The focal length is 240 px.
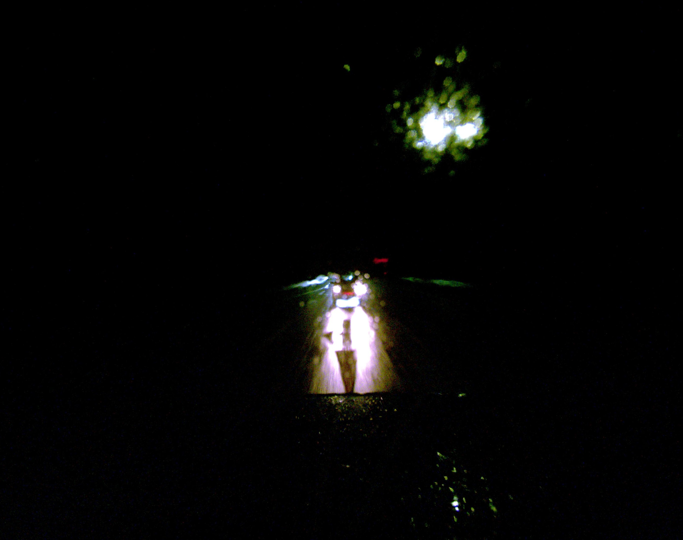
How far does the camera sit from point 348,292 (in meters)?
12.8

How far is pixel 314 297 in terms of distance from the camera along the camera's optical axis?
52.5 ft

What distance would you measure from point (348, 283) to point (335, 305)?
129cm

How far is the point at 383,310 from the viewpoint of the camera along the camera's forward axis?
9.93 m

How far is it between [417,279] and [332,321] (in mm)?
15350

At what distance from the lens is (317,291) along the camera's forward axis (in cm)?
1990

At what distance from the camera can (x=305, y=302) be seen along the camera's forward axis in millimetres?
13150

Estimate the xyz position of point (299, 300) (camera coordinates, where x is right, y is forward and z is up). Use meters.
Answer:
(-2.56, 14.24, -1.68)

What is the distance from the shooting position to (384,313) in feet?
30.6

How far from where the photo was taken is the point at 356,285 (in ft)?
43.3

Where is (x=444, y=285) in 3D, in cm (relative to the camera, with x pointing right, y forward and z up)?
(660, 1560, -86)

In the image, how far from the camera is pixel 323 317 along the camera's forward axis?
8.98 meters

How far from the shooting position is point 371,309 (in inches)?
404

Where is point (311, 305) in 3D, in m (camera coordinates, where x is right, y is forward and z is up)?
(-1.61, 12.16, -1.66)
